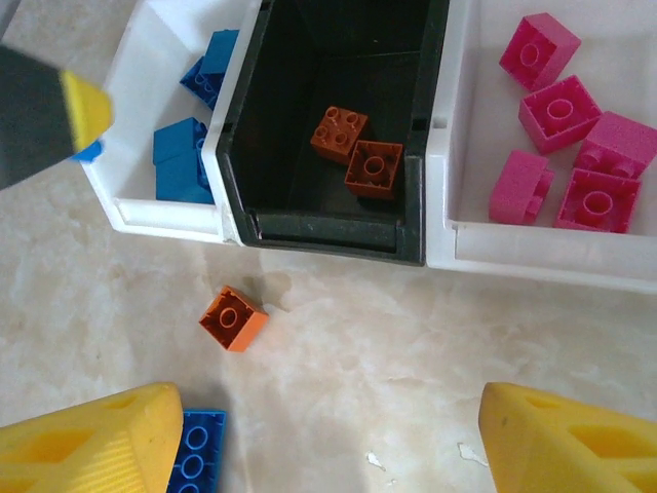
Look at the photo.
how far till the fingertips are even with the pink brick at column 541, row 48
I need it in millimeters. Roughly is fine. Roughly 194 millimeters.
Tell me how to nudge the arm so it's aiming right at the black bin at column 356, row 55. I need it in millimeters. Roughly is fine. 23 millimeters to the right and 73 millimeters up to line up with the black bin.
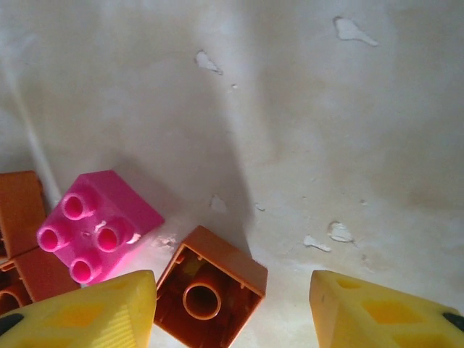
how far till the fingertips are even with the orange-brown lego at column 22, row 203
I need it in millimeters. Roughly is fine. Roughly 27 millimeters.
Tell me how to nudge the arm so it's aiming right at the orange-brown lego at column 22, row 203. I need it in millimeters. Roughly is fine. 83 millimeters to the left and 15 millimeters up to line up with the orange-brown lego at column 22, row 203.
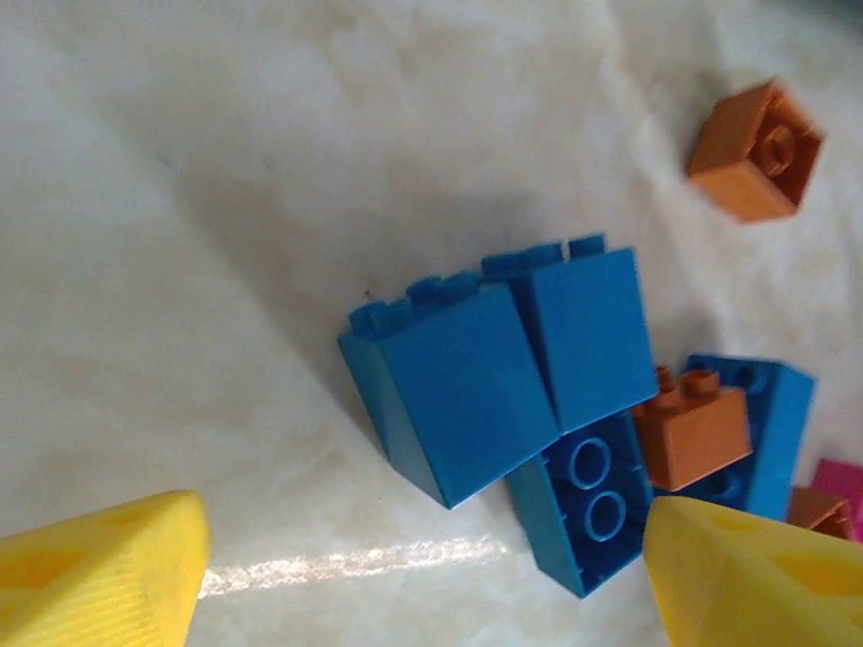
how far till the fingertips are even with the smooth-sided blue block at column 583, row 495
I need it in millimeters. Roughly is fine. Roughly 37 millimeters.
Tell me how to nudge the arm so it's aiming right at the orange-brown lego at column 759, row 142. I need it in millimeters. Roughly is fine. 105 millimeters to the right and 52 millimeters up to line up with the orange-brown lego at column 759, row 142.
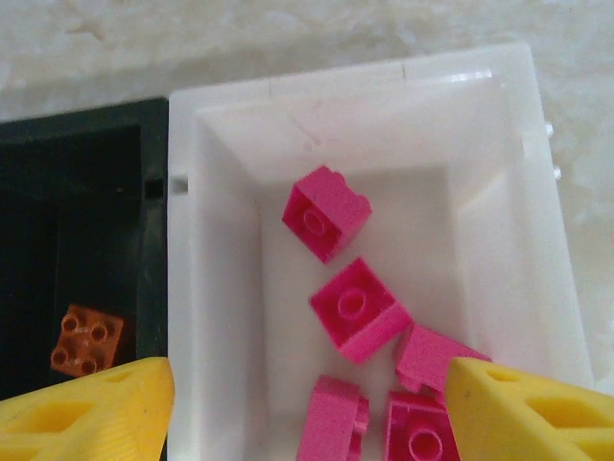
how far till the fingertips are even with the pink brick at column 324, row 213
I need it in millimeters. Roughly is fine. Roughly 80 millimeters.
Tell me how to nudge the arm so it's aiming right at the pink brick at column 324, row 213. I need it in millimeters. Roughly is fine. 7 millimeters to the right and 10 millimeters up to line up with the pink brick at column 324, row 213.
